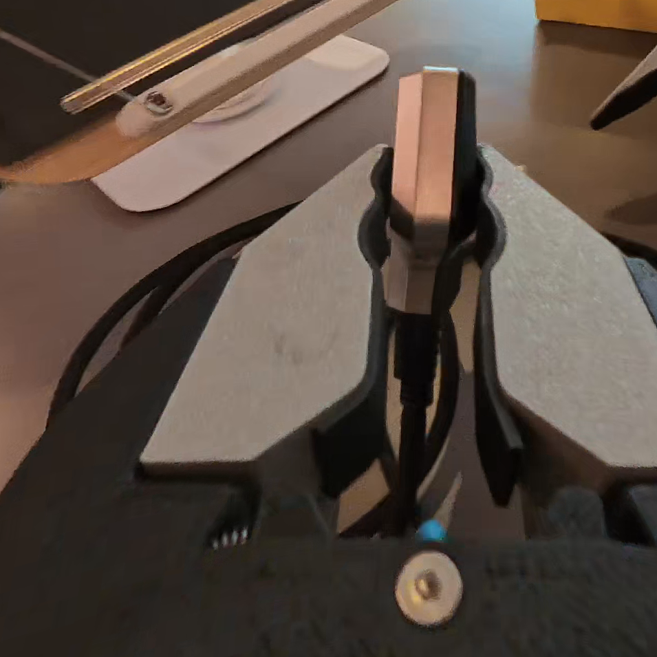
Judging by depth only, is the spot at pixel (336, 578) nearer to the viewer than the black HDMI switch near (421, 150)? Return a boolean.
true
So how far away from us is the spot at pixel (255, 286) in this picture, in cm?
about 9.3 centimeters
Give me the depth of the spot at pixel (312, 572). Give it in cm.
about 5.9 centimeters
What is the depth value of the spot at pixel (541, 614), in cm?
about 5.3 centimeters
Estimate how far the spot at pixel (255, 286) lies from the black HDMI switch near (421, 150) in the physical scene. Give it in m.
about 0.044 meters
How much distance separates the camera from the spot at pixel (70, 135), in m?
about 0.260 meters
